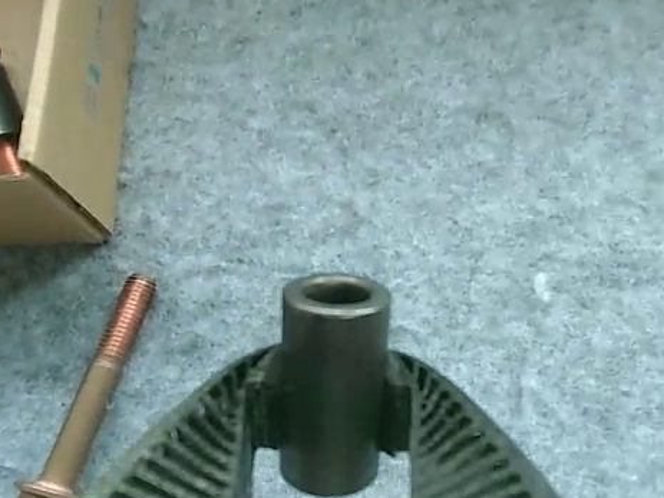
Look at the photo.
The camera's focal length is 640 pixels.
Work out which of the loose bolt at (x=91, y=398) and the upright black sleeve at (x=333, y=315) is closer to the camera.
upright black sleeve
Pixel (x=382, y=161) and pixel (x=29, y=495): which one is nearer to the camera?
pixel (x=29, y=495)
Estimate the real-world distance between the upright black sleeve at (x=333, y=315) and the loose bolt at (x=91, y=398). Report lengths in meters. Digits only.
0.119
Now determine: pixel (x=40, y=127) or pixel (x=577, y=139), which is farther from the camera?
pixel (x=577, y=139)
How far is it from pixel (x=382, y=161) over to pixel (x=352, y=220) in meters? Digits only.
0.024
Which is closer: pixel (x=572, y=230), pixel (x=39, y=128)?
pixel (x=39, y=128)
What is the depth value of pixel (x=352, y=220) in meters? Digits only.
0.217
